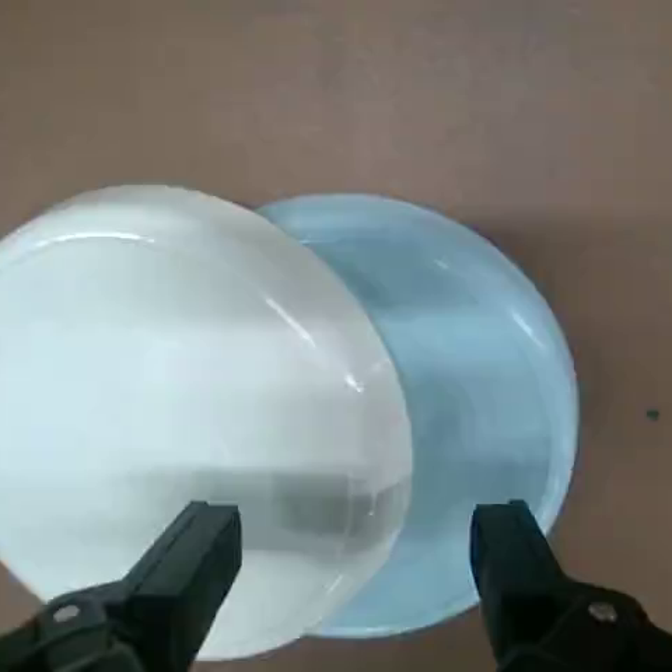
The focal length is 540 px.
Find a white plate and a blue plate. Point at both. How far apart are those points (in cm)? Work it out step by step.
White plate: at (153, 406), depth ≈ 17.0 cm
Blue plate: at (480, 380), depth ≈ 18.8 cm
Difference across the image ≈ 10.6 cm
Depth difference = 18.8 - 17.0 = 1.8 cm
Total distance = √(difference across the image² + depth difference²) = √(10.6² + 1.8²) = 10.8 cm
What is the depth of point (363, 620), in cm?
21.8
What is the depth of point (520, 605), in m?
0.102
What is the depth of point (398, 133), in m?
0.188
